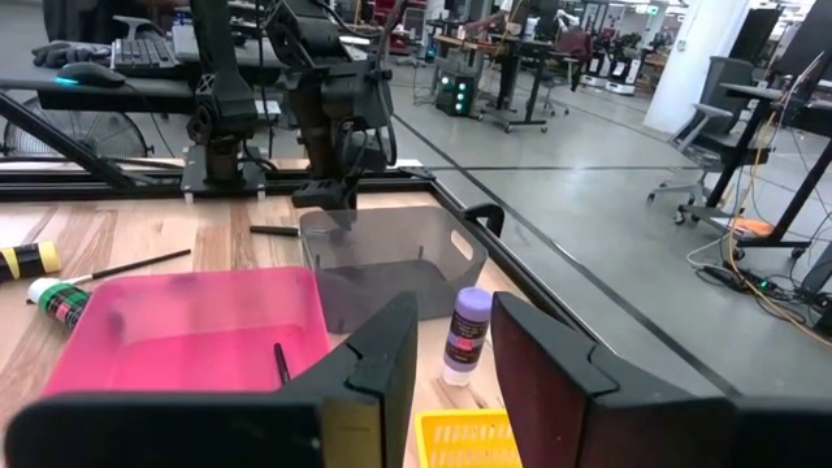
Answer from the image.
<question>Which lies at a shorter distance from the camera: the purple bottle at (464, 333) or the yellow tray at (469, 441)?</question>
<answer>the yellow tray</answer>
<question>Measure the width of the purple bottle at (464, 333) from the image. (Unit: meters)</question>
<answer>0.032m</answer>
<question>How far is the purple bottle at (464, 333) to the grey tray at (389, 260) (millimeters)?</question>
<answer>231mm</answer>
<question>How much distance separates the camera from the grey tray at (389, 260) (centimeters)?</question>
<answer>58.4cm</answer>
